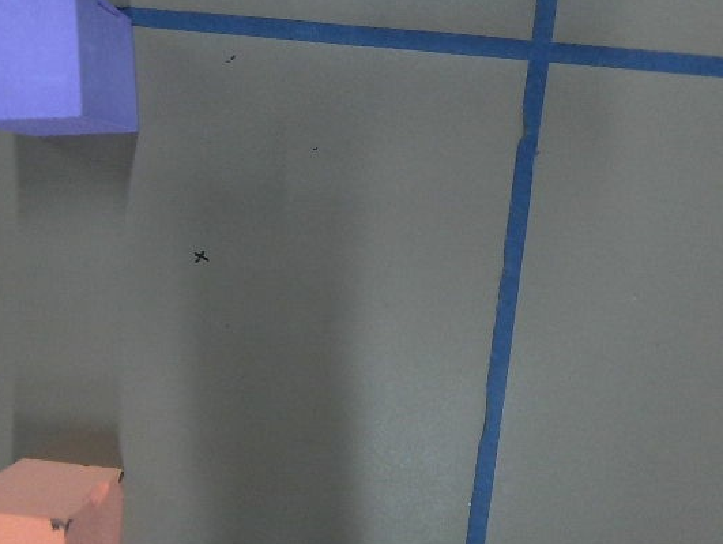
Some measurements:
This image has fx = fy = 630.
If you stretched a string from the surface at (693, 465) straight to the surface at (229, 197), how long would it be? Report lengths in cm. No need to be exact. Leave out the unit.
28

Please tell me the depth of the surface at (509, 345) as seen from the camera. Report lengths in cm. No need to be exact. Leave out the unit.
33

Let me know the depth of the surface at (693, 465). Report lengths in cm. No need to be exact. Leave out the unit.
33

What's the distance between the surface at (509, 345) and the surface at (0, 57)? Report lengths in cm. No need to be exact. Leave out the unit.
28

